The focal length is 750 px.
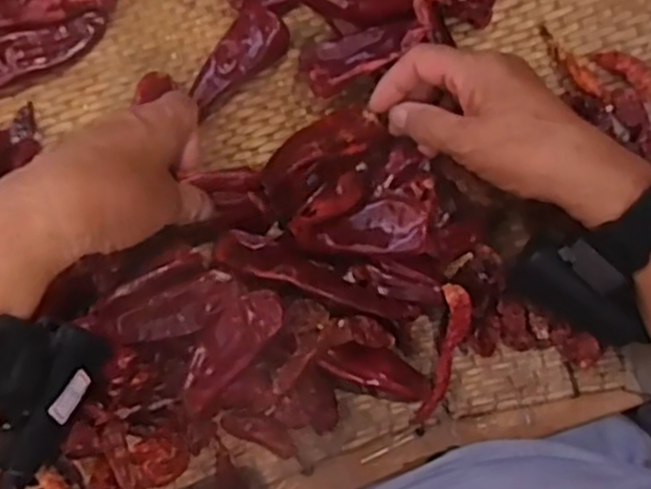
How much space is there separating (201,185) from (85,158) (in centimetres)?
9.2

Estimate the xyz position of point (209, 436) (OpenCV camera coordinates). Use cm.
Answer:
(-6.0, 10.0, 39.5)

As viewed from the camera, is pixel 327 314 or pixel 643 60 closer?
pixel 327 314

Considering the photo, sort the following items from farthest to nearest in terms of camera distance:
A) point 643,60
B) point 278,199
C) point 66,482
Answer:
1. point 643,60
2. point 278,199
3. point 66,482

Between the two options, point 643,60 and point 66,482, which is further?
point 643,60

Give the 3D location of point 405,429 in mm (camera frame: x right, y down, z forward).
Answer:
(42, 98, 399)

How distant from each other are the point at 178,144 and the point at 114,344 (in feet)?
0.35

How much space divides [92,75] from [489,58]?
0.830 feet

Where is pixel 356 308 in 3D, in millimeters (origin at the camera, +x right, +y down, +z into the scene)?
(16, 33, 392)

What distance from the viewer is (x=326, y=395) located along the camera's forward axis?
1.282 feet

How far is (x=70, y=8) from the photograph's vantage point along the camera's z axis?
47.5cm

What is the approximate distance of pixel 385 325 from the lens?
406mm

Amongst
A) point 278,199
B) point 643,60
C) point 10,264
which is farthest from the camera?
point 643,60

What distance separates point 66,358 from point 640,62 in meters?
0.36

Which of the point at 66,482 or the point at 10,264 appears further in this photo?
the point at 66,482

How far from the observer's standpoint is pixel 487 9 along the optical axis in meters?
0.47

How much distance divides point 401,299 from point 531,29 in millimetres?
208

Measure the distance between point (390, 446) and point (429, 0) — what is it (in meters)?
0.27

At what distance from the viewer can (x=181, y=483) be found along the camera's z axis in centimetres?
38.6

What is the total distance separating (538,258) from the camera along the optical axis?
15.33 inches

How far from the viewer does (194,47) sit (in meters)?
0.49

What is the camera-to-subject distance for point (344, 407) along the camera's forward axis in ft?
1.32

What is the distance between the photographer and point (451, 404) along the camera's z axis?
0.40 metres
